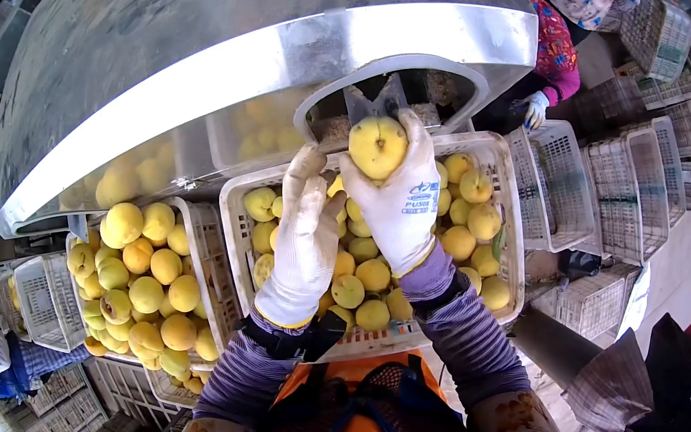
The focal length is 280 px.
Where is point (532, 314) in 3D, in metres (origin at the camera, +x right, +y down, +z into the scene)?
(1.089, 0.554, 1.268)

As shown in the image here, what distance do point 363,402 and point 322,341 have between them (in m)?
0.09

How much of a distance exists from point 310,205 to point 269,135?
0.32 meters

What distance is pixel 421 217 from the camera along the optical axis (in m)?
0.27

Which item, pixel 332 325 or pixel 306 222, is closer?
pixel 306 222

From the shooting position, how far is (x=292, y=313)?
262 millimetres

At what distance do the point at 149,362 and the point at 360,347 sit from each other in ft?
1.48

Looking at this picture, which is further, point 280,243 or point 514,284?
point 514,284

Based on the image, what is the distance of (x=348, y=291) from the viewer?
49.2cm

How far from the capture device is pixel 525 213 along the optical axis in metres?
0.99

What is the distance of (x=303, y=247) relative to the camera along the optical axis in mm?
238

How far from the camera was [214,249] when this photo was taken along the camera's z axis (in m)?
0.55

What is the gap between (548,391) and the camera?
1.51 m

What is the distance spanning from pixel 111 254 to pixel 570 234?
1.63m

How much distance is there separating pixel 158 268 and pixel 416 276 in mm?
453

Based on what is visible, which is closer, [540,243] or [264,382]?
[264,382]

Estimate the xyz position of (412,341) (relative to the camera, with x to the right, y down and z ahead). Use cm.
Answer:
(12.5, 23.0, 46.6)

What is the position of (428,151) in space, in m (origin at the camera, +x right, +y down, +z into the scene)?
(0.077, -0.060, 0.247)

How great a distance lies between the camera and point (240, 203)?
50.1cm

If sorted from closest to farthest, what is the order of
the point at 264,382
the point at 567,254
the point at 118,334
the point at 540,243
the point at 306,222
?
the point at 306,222, the point at 264,382, the point at 118,334, the point at 540,243, the point at 567,254

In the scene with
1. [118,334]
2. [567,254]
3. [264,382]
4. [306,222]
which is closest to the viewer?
[306,222]

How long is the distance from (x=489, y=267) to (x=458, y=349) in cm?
26.1

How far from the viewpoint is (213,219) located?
0.56m
